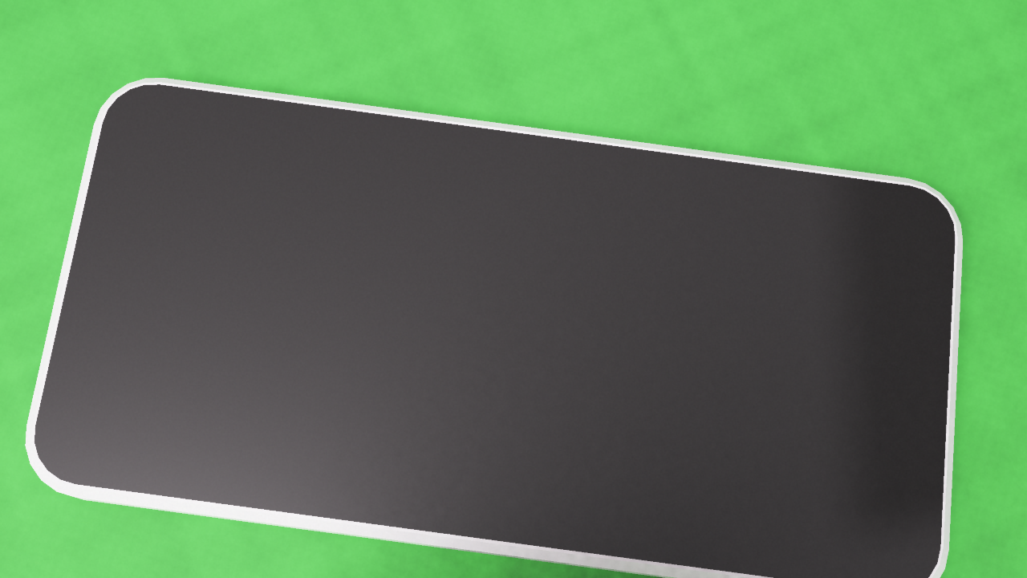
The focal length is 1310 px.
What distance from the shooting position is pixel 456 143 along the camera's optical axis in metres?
0.233

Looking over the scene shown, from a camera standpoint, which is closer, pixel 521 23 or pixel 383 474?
pixel 383 474

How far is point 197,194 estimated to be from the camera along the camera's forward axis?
229 millimetres

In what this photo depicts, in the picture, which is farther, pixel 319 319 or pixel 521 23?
pixel 521 23

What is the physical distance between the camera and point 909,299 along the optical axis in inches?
9.02

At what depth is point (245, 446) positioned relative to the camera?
0.219 meters

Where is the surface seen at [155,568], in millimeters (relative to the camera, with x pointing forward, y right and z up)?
(221, -61, -47)

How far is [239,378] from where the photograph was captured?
0.222m

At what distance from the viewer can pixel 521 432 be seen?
221 millimetres

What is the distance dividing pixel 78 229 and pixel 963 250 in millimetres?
159

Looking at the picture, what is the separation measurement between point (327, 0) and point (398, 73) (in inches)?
0.79

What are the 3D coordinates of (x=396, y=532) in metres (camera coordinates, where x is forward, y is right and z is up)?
(0.217, -0.019, -0.040)

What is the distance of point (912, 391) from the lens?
8.87 inches

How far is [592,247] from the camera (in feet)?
0.753

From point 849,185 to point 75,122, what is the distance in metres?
0.141

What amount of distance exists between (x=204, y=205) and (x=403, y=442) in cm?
5.4

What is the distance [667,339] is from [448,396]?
0.128ft

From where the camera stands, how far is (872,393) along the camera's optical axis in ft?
0.738

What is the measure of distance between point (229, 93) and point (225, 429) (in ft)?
0.198

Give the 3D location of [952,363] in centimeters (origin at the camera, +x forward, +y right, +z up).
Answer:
(22.7, 7.6, -1.3)
